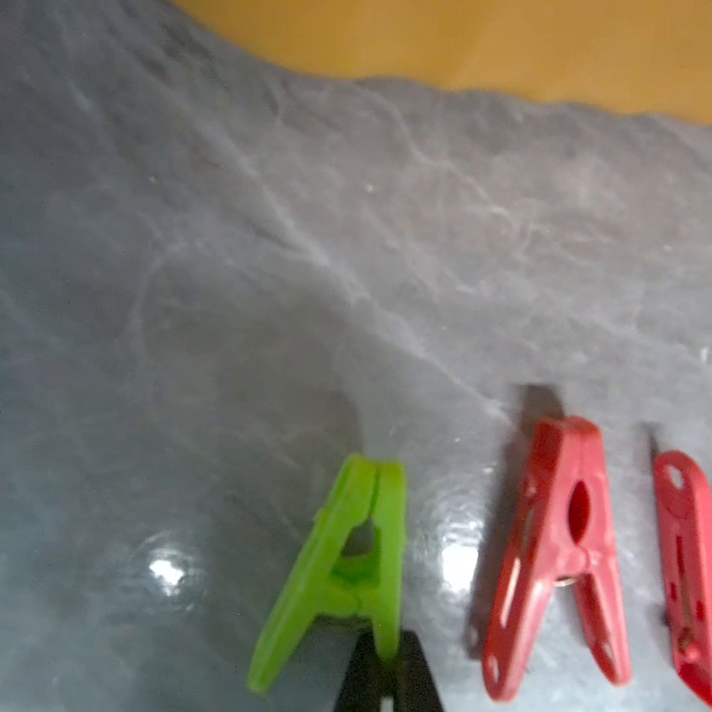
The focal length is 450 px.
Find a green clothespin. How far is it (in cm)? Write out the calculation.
Location: (337, 585)
Edge pixels: (295, 562), (399, 611)
Size in the image = sqrt((399 - 295)**2 + (611 - 562)**2) = 115 px
Actual size ~ 2.1 cm
Depth = focal length * actual size / size in the image = 450 * 2.1 / 115 = 8.2 cm
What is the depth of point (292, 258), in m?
0.083
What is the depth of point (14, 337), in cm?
7.8
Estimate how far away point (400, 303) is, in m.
0.087
